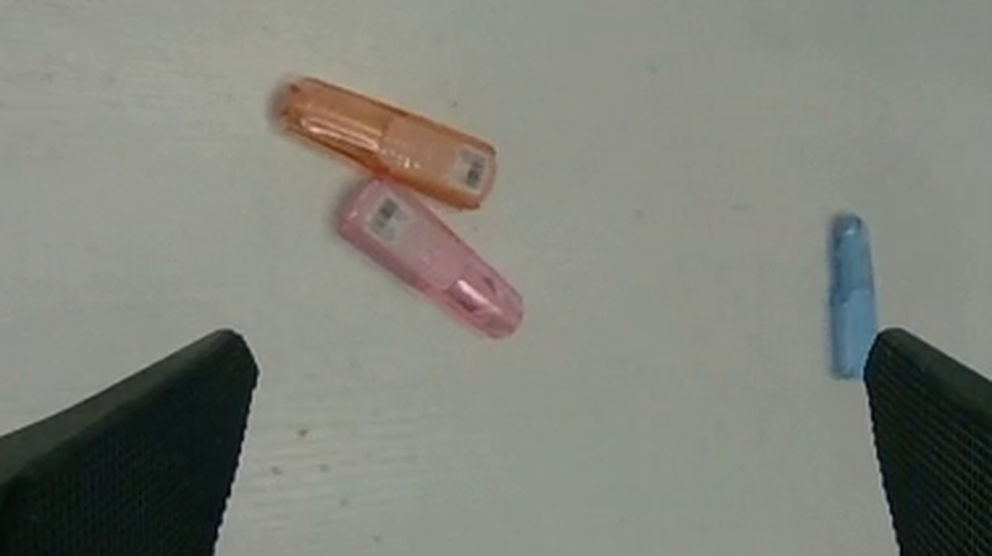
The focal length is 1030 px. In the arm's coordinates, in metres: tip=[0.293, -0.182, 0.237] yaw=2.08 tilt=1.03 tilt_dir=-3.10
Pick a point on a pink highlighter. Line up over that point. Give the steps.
Pink highlighter: at (387, 218)
Where the gripper would land: (146, 318)
Offset right in the picture ≈ 0.077 m
Offset up in the picture ≈ 0.034 m
Picture right, in the arm's axes = (cos(yaw), sin(yaw)) = (cos(2.08), sin(2.08)) = (-0.487, 0.873)
Picture up, in the arm's axes = (-sin(yaw), cos(yaw)) = (-0.873, -0.487)
Move = offset right × picture right + offset up × picture up = 0.077 × (-0.487, 0.873) + 0.034 × (-0.873, -0.487) = (-0.067, 0.051) m
New position = tip + move = (0.293, -0.182) + (-0.067, 0.051) = (0.226, -0.131) m
Distance to move = √((-0.067)² + 0.051²) = 0.084 m
Lined up before moving (within 0.02 m)? 0.084 ≥ 0.02, so no
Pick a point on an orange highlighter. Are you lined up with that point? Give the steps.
Orange highlighter: at (405, 148)
Where the gripper would land: (146, 318)
Offset right in the picture ≈ 0.085 m
Offset up in the picture ≈ 0.059 m
Picture right, in the arm's axes = (cos(yaw), sin(yaw)) = (cos(2.08), sin(2.08)) = (-0.487, 0.873)
Picture up, in the arm's axes = (-sin(yaw), cos(yaw)) = (-0.873, -0.487)
Move = offset right × picture right + offset up × picture up = 0.085 × (-0.487, 0.873) + 0.059 × (-0.873, -0.487) = (-0.093, 0.045) m
New position = tip + move = (0.293, -0.182) + (-0.093, 0.045) = (0.200, -0.137) m
Distance to move = √((-0.093)² + 0.045²) = 0.103 m
Lined up (within 0.02 m)? 0.103 ≥ 0.02, so no
